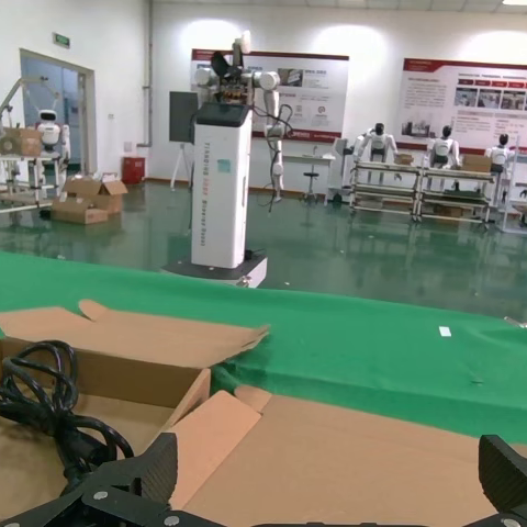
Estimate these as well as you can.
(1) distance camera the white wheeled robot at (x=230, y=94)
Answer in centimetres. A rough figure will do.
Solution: 254cm
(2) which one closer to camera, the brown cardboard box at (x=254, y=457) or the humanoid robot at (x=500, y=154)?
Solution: the brown cardboard box
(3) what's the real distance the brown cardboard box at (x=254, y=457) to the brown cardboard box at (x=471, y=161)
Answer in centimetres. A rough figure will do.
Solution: 662cm
